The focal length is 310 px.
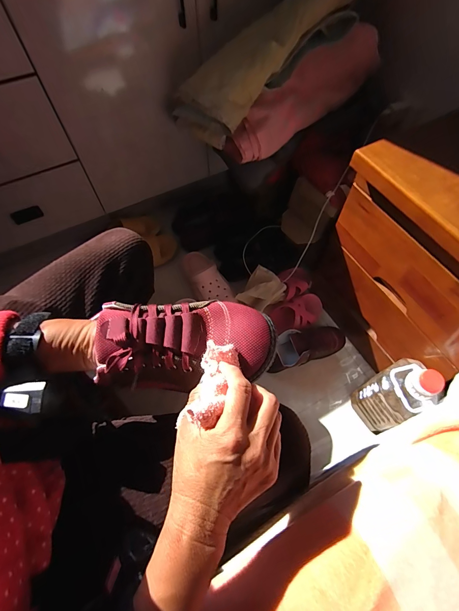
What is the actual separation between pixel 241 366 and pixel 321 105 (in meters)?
0.786

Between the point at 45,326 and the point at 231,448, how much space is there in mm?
230

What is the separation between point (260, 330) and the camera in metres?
0.306

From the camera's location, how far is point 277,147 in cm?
77.4

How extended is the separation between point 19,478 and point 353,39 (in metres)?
0.974

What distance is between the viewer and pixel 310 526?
0.303 m

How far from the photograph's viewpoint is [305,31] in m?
0.656

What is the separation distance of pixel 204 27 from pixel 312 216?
0.517 m

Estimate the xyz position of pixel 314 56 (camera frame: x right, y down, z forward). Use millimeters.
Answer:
(191, -564, 692)

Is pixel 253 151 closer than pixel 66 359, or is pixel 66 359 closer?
pixel 66 359

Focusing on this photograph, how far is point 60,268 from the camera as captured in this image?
1.611 ft

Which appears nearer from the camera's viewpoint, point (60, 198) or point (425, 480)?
point (425, 480)

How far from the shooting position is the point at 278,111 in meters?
0.730

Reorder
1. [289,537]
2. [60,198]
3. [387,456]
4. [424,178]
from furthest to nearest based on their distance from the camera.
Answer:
1. [60,198]
2. [424,178]
3. [387,456]
4. [289,537]

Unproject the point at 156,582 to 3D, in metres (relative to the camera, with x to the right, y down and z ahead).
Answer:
(-0.052, 0.197, 0.218)

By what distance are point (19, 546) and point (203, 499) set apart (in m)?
0.147

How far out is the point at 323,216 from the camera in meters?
0.814

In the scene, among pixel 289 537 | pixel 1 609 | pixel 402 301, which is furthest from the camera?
pixel 402 301

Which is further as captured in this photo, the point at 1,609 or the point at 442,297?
the point at 442,297

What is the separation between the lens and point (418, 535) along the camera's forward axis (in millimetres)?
275

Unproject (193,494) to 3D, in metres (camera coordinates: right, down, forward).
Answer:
(-0.028, 0.146, 0.236)

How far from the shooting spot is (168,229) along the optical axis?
1.063m

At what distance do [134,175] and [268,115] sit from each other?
47.9 centimetres
